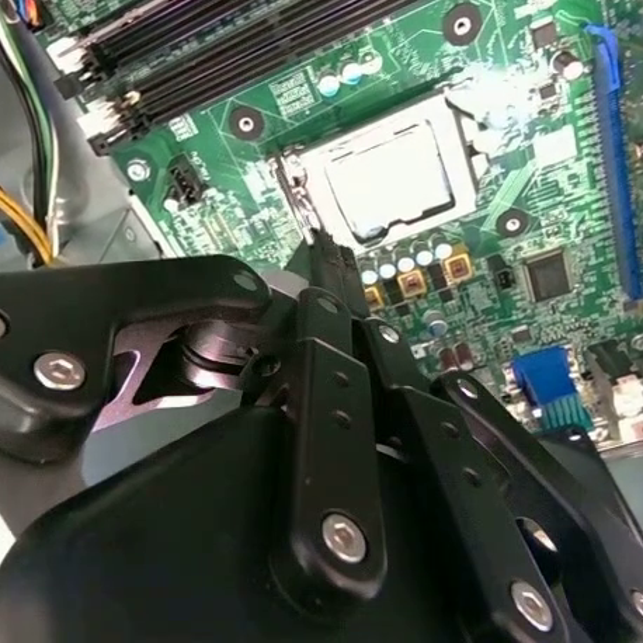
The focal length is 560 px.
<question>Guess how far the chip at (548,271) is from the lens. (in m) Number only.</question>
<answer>0.220</answer>
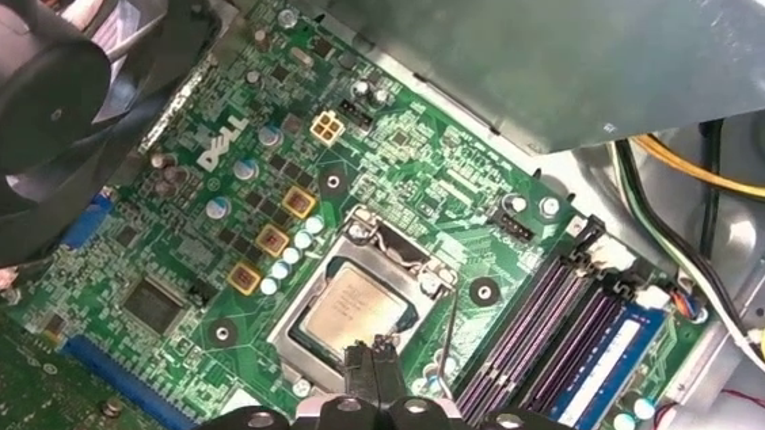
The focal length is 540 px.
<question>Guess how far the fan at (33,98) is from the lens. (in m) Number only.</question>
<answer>0.115</answer>
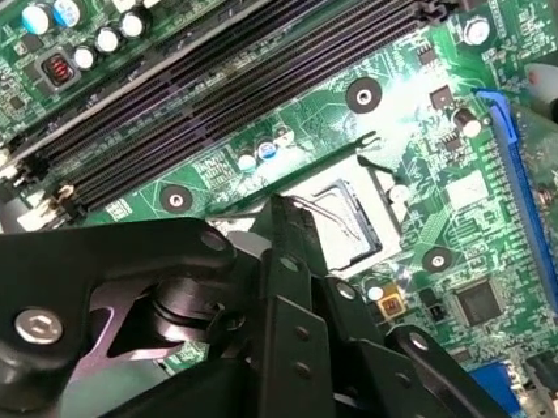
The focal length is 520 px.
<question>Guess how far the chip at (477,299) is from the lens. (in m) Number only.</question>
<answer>0.218</answer>
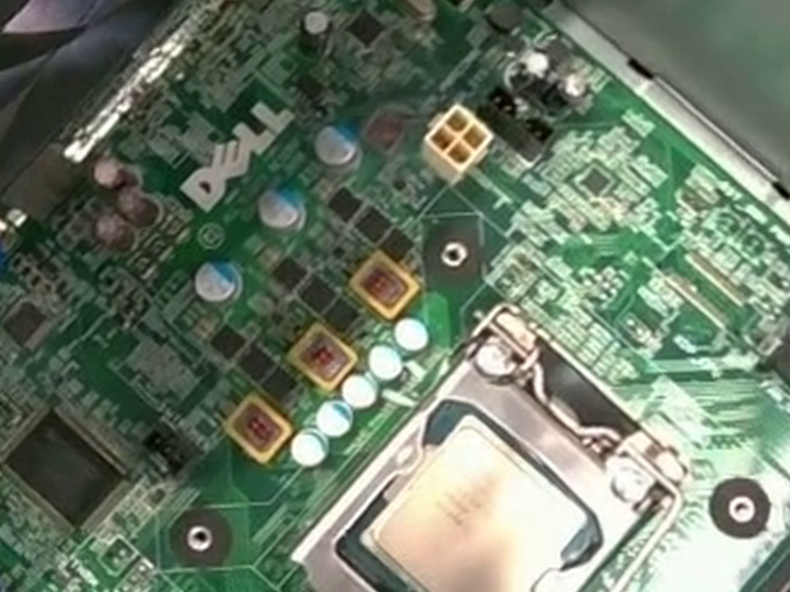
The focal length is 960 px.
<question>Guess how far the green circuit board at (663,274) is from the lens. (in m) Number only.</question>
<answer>0.193</answer>
